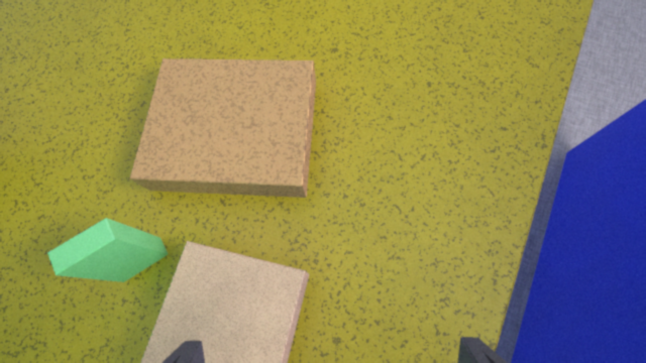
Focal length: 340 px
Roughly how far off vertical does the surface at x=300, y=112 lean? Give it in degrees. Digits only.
90
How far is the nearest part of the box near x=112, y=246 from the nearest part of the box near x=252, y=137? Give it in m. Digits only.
0.035
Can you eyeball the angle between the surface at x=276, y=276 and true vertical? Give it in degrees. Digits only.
90
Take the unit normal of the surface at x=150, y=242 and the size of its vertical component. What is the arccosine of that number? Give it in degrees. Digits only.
90
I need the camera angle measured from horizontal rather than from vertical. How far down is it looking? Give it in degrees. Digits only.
70
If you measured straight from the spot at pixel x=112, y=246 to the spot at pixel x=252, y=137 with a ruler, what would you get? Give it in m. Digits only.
0.109
